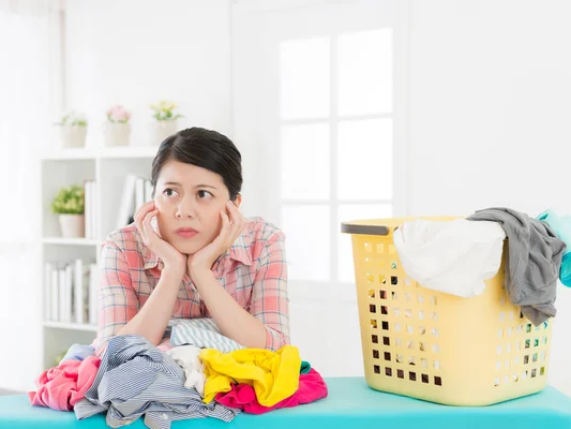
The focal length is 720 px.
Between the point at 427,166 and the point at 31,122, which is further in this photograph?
the point at 31,122

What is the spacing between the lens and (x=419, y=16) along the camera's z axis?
9.81ft

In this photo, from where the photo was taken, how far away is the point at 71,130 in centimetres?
362

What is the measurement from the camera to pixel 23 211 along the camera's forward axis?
3.86m

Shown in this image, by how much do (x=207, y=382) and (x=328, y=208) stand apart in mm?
2129

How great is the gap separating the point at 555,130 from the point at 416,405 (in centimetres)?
185

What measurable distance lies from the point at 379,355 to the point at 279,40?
229 cm

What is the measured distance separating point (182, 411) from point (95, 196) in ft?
8.07

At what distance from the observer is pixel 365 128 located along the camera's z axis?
3172mm

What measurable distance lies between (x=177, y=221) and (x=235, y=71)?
6.50ft

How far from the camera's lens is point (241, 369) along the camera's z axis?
1184 mm

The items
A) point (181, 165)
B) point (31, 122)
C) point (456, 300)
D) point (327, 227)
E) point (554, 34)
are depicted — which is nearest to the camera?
point (456, 300)

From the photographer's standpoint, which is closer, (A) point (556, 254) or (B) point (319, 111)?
(A) point (556, 254)

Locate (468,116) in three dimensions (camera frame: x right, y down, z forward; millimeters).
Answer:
(739, -395, 2912)

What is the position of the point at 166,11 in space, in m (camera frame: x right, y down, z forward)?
(-0.60, -1.03, 3.65)

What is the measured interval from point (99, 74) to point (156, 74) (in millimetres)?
407

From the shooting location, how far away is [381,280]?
1.32m

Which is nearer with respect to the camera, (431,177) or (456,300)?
(456,300)

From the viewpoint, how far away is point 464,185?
2919mm

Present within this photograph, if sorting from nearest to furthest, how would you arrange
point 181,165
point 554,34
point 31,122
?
point 181,165, point 554,34, point 31,122

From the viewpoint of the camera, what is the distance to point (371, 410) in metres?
1.20

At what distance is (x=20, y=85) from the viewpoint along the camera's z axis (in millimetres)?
3831

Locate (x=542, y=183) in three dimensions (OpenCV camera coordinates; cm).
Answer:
(99, -12, 277)
